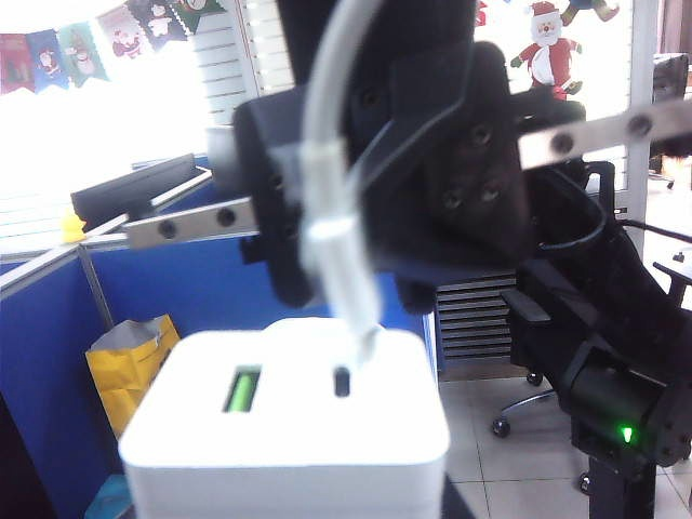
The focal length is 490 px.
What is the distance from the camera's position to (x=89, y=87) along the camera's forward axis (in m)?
2.018

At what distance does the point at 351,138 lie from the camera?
14.9cm

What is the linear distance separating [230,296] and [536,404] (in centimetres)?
172.3

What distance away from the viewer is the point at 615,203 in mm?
2027

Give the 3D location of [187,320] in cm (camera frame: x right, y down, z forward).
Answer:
(-31.1, 11.1, 91.0)

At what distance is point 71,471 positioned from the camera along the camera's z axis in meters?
0.812

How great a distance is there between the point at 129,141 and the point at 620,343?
7.144ft

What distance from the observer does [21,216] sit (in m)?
2.226

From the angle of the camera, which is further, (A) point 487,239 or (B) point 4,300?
(B) point 4,300

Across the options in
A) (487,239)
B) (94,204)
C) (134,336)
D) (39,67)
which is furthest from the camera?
(39,67)

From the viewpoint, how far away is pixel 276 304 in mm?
881

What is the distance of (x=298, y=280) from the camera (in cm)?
14.9

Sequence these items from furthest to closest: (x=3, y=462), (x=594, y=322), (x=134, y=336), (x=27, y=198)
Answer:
(x=27, y=198)
(x=134, y=336)
(x=3, y=462)
(x=594, y=322)

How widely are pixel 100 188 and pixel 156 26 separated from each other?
1.092 meters

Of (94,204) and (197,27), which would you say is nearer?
(94,204)

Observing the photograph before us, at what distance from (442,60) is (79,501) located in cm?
96.0

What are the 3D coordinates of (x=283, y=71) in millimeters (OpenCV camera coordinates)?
(-289, -764, 1989)

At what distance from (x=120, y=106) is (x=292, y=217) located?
221.2cm

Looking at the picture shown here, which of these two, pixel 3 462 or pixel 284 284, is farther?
pixel 3 462

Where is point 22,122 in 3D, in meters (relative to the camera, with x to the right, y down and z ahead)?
(-1.413, -0.586, 2.087)

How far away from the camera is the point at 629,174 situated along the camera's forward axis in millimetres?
1980

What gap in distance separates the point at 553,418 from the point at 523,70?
1399 millimetres

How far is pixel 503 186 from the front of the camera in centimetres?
13.3
